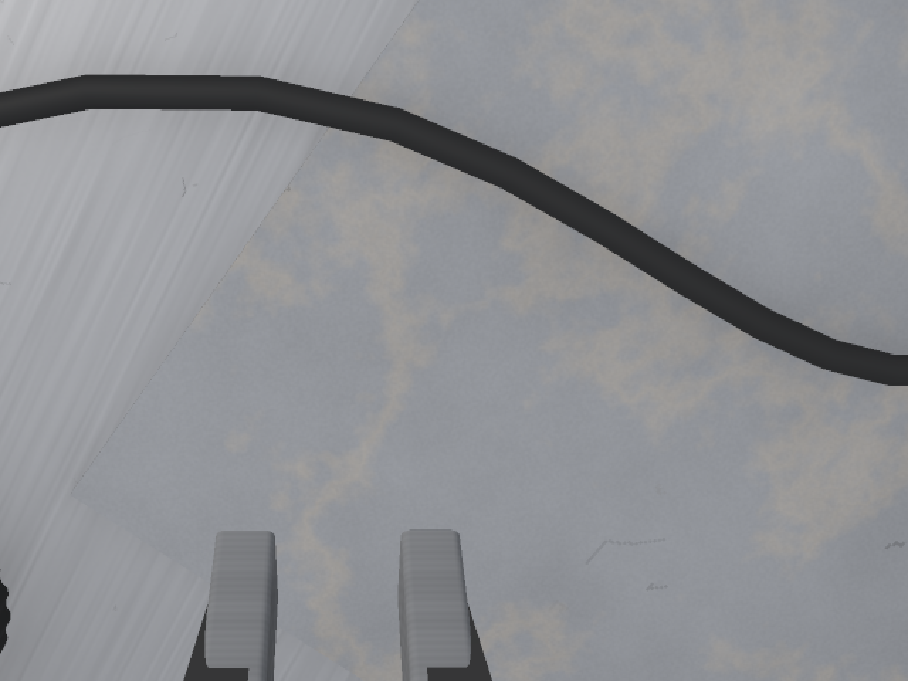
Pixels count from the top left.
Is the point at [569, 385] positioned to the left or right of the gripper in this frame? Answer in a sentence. The answer is right.
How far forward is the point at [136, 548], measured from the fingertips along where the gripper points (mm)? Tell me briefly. 69 millimeters more.
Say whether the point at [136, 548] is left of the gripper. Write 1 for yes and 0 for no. 1
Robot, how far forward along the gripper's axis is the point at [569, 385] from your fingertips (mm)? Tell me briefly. Roughly 80 millimeters ahead of the tips.
